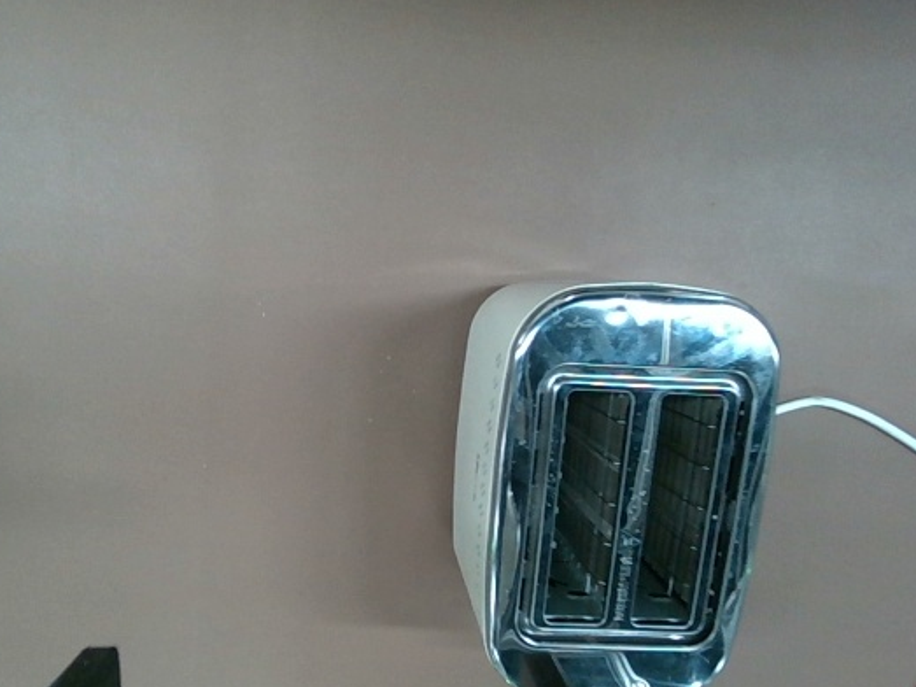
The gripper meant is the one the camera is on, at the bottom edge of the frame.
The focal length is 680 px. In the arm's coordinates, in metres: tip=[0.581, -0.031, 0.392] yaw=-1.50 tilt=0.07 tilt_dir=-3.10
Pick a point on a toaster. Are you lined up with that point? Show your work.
Toaster: at (620, 488)
Spot straight below the gripper: (353, 404)
Gap right in the picture ≈ 0.155 m
Gap up in the picture ≈ -0.023 m
Picture right, in the arm's axes = (cos(yaw), sin(yaw)) = (cos(-1.50), sin(-1.50)) = (0.071, -0.997)
Picture up, in the arm's axes = (-sin(yaw), cos(yaw)) = (0.997, 0.071)
Move = gap right × picture right + gap up × picture up = 0.155 × (0.071, -0.997) + (-0.023) × (0.997, 0.071) = (-0.012, -0.156) m
Goal = tip + move = (0.581, -0.031) + (-0.012, -0.156) = (0.569, -0.187) m
Distance to move = √((-0.012)² + (-0.156)²) = 0.156 m
Lined up (within 0.02 m)? 0.156 ≥ 0.02, so no
